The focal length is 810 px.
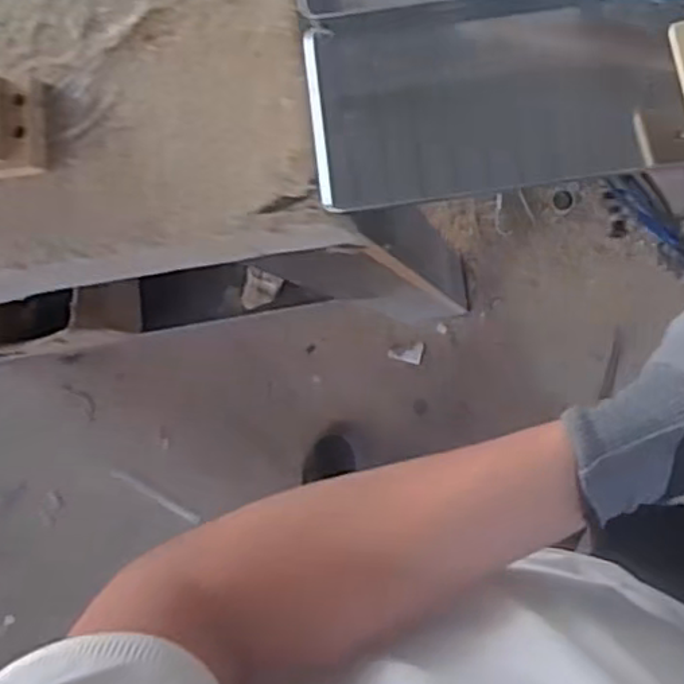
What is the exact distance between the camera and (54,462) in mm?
1650

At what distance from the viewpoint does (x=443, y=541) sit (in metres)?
0.405

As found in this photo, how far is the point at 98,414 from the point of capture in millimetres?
1642

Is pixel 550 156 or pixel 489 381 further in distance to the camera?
pixel 489 381

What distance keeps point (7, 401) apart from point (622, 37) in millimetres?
1389

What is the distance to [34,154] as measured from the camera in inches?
24.14

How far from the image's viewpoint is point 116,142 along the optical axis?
612 millimetres

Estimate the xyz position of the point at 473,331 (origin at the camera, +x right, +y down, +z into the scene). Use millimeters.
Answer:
(249, -23, 1478)

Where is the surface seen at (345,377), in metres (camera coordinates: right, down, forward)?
(0.021, 0.056, 1.520)

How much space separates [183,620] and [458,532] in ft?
0.411

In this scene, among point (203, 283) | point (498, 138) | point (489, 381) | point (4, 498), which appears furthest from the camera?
point (4, 498)

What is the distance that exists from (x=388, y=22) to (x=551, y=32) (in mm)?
118

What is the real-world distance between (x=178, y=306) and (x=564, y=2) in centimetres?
82.4

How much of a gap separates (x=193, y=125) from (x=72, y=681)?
0.386 m

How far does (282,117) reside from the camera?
1.906ft

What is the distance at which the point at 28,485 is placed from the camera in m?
1.650

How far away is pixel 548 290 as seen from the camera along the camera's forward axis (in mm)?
1444

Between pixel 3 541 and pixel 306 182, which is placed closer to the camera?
pixel 306 182

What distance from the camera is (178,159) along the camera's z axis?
0.602m

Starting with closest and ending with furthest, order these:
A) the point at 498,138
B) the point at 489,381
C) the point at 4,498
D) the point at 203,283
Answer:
the point at 498,138 < the point at 203,283 < the point at 489,381 < the point at 4,498

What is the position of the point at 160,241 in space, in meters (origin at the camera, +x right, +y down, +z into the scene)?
(-0.118, -0.074, 0.606)

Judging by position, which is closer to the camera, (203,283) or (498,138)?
(498,138)

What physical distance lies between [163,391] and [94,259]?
100.7cm
